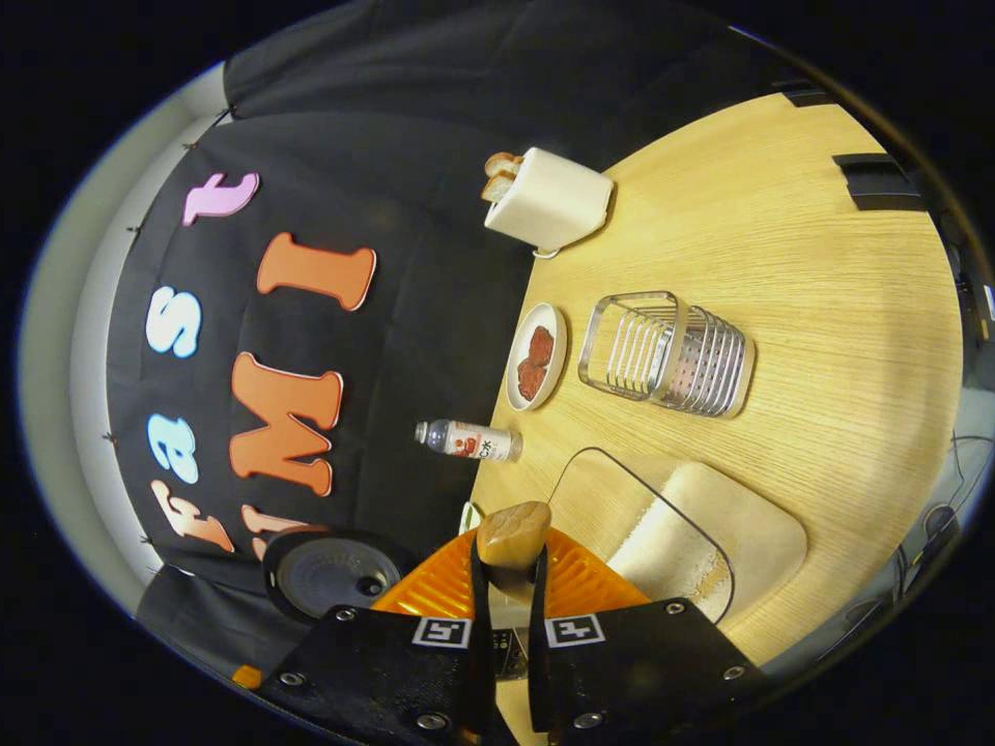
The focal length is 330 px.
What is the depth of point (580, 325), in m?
0.493
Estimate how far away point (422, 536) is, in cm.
83.5
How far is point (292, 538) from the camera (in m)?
0.325
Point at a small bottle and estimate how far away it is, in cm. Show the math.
Location: (468, 440)
Edges: (416, 432), (520, 449)
Apparent size = √((520 − 416)² + (449 − 432)²) = 105 px
Real size ≈ 18.3 cm
Distance = focal length × real size ÷ apparent size = 330 × 18.3 ÷ 105 = 57.5 cm
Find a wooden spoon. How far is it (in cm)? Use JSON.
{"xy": [513, 536], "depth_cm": 10.6}
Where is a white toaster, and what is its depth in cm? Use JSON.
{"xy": [548, 198], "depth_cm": 38.3}
